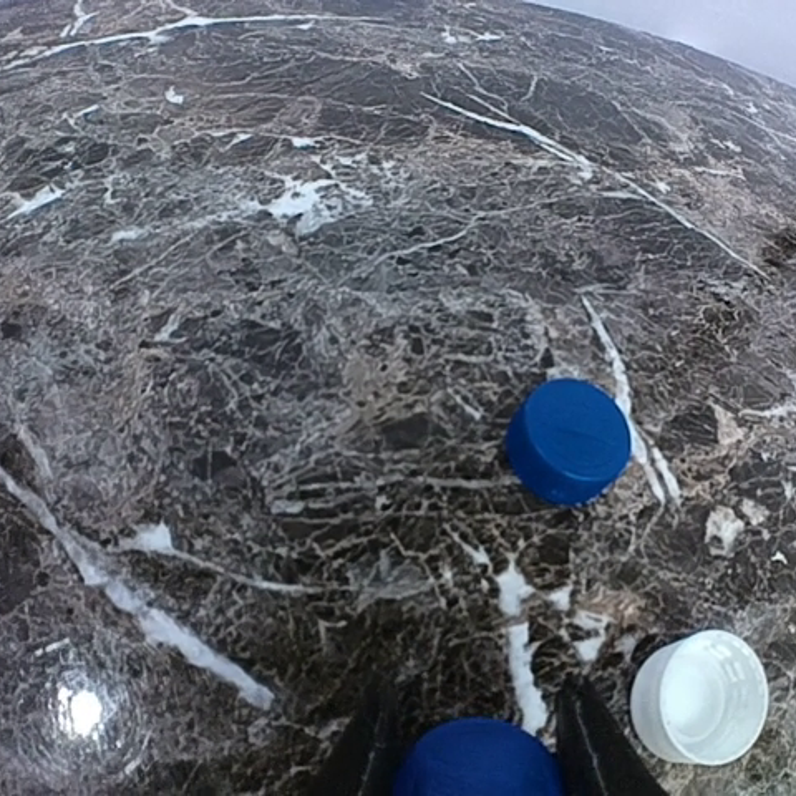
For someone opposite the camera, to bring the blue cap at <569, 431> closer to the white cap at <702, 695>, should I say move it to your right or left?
left
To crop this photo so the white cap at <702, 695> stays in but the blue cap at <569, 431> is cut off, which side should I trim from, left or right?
left
